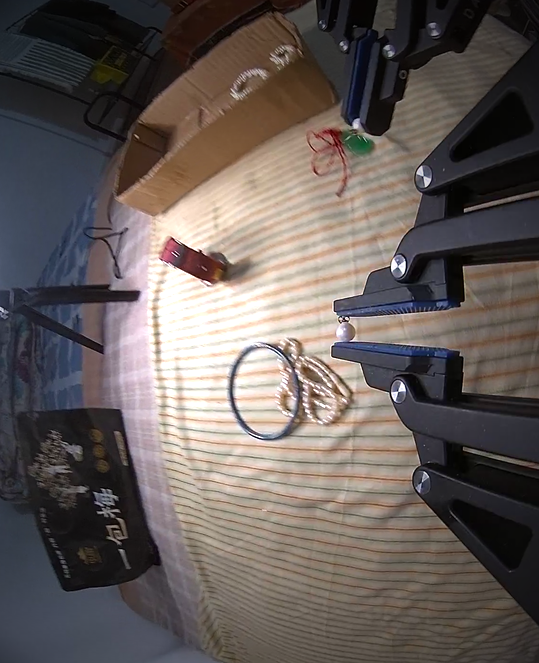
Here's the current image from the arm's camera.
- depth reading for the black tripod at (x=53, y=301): 29.6cm
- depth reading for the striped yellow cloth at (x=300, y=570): 16.9cm
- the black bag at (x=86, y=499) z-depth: 26.2cm
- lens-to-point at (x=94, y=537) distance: 24.2cm
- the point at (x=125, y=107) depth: 170.3cm
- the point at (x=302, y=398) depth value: 19.2cm
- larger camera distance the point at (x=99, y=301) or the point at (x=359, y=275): the point at (x=99, y=301)
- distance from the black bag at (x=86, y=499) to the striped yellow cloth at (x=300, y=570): 26.4cm
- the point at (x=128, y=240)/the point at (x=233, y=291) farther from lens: the point at (x=128, y=240)
